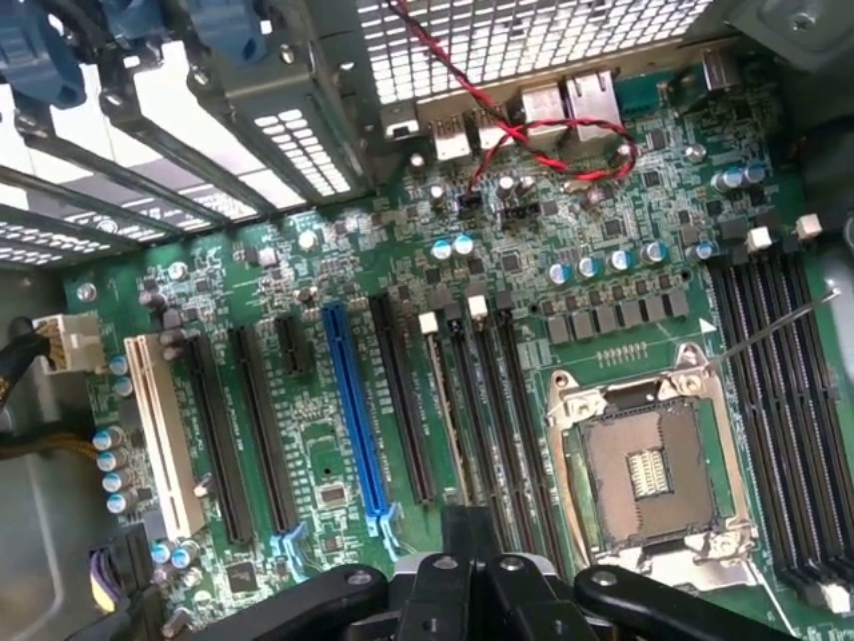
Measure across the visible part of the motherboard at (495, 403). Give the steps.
Actual span ≈ 31.7 cm
Endpoints: (104, 477), (834, 339)
Apparent span = √((834 - 104)² + (477 - 339)²) = 743 px
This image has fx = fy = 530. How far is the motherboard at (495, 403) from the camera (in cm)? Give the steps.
Distance from the camera = focal length × actual span / apparent span = 530 × 31.7 / 743 = 22.6 cm
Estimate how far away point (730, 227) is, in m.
0.217
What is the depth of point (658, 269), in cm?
22.4
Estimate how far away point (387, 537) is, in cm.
21.3
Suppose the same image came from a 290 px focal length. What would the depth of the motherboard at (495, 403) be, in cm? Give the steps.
Distance from the camera = focal length × actual span / apparent span = 290 × 31.7 / 743 = 12.4 cm
